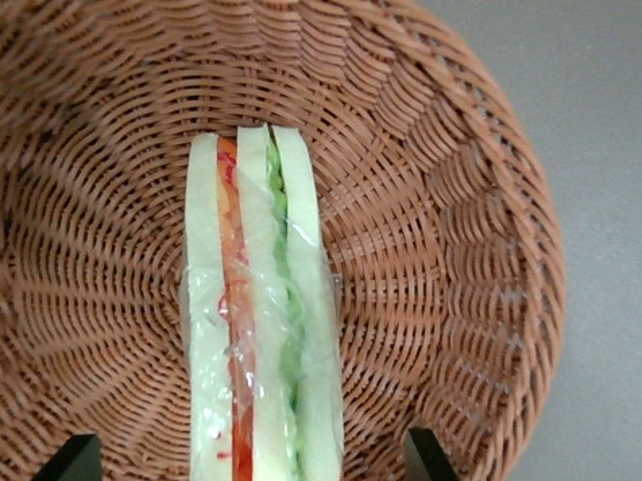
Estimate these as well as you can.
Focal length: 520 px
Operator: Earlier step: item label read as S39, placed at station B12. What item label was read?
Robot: The item label was S39.
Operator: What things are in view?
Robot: A wrapped sandwich, a brown woven basket, a grey surface and two dark gripper tips.
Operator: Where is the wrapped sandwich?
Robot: In the woven basket.
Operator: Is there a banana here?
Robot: No, there isn't.
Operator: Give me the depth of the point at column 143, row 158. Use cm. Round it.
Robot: 24
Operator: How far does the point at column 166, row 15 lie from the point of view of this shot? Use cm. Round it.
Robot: 21
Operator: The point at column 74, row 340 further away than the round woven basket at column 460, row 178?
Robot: yes
